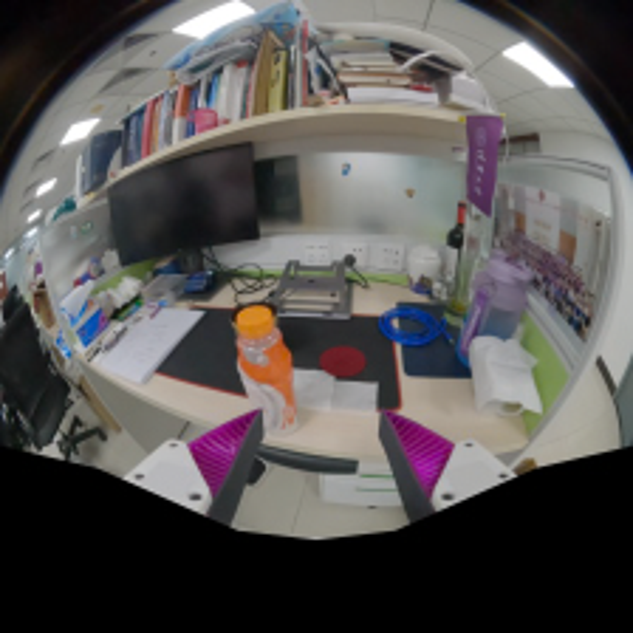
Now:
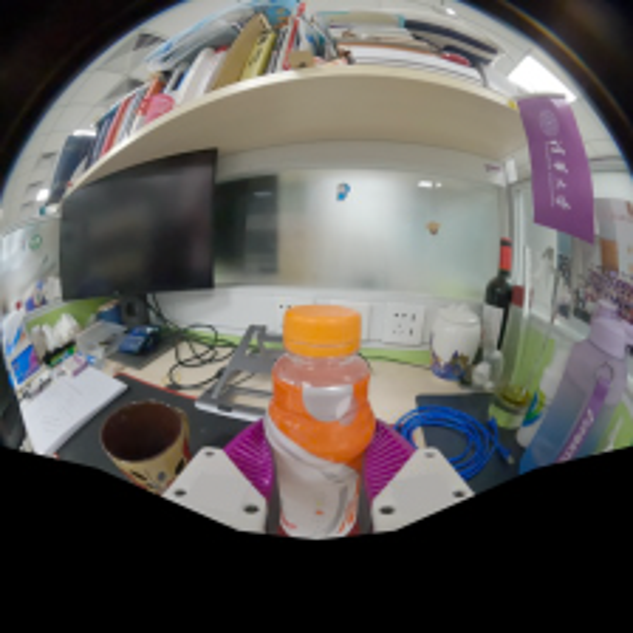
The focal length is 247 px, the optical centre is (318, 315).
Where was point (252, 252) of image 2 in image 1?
[282, 210]
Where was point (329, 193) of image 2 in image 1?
[336, 170]
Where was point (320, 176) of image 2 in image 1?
[329, 157]
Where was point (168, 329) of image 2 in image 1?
[222, 271]
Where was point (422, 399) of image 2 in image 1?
[399, 304]
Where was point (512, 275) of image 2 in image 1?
[466, 227]
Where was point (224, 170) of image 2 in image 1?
[257, 155]
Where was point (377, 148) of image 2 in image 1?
[369, 137]
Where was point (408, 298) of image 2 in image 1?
[393, 239]
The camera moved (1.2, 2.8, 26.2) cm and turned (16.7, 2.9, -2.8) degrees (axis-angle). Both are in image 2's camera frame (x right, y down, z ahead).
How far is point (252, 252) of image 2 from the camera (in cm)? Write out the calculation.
Match in image 1: (282, 210)
Lens distortion: too large to triangulate
Depth ~ 52.7 cm
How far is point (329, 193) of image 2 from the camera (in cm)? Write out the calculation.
Match in image 1: (336, 170)
Lens distortion: too large to triangulate
Depth ~ 46.8 cm
